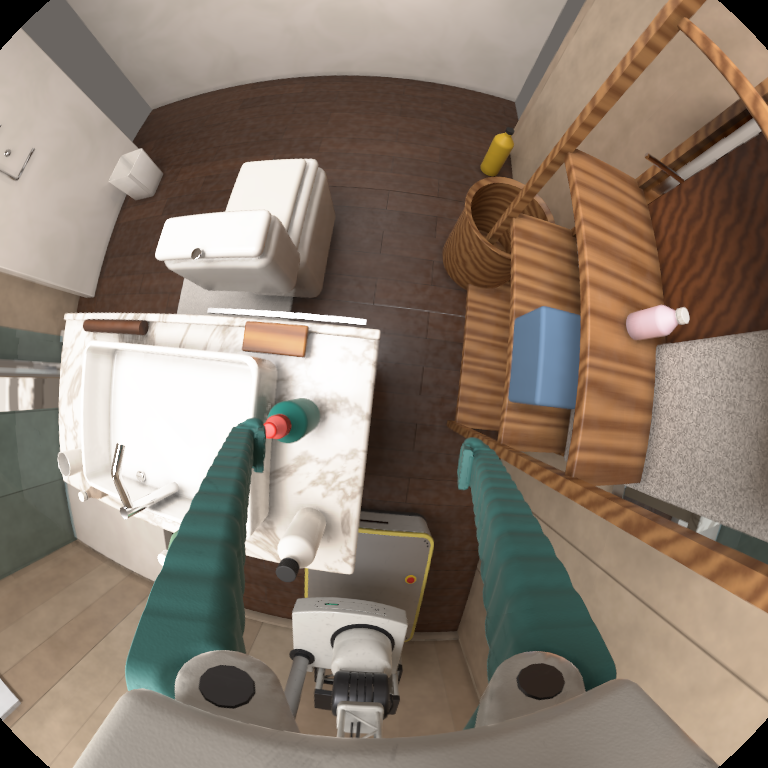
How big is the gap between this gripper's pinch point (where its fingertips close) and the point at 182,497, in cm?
53.9

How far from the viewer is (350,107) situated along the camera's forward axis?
1379mm

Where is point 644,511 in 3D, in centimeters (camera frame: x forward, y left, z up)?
(27.6, -34.3, -16.8)

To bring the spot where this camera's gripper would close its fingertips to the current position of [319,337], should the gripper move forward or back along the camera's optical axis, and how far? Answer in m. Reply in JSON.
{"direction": "forward", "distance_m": 0.285}

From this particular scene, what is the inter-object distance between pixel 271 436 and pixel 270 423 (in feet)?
0.06

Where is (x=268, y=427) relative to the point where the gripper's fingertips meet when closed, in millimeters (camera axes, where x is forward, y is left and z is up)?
(82, 130, 11)

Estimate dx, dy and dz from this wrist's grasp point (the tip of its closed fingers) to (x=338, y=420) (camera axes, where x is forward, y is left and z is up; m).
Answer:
(0.286, 0.067, -0.002)

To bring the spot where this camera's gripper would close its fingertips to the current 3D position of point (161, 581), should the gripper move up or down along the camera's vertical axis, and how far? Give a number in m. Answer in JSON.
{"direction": "up", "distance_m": 0.019}

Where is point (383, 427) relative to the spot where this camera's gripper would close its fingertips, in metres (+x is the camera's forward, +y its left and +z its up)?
(1.088, -0.018, -0.130)

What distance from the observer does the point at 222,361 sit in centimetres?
56.4

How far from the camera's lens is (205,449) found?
1.852ft

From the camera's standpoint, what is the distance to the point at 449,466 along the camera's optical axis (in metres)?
1.39

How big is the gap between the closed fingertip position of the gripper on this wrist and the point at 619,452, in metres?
0.51

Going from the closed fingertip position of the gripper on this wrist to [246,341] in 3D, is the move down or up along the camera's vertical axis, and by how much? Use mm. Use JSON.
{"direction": "up", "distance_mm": 149}

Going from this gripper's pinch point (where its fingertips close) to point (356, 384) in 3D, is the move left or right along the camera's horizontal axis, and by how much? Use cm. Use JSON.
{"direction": "left", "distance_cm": 3.2}

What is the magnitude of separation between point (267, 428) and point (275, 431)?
0.01 m

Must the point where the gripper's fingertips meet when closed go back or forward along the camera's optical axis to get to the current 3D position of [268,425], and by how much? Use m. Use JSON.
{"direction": "forward", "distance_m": 0.082}

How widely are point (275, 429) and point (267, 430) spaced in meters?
0.01

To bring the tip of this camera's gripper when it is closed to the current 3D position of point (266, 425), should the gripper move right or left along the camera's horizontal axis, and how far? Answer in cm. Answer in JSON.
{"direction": "left", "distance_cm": 13.2}

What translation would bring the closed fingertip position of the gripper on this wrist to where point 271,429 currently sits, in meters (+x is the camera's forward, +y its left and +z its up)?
(0.083, 0.125, 0.009)
